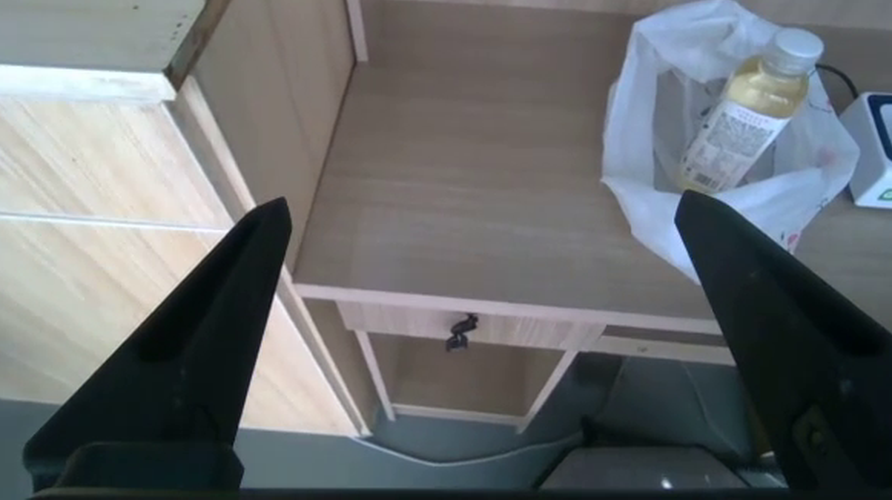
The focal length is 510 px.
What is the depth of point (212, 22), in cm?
31.0
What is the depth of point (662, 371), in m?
1.17
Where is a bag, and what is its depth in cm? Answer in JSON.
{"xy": [691, 42], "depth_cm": 58.5}
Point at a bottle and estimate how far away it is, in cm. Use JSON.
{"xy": [766, 88], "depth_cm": 44.2}
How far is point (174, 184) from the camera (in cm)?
35.0
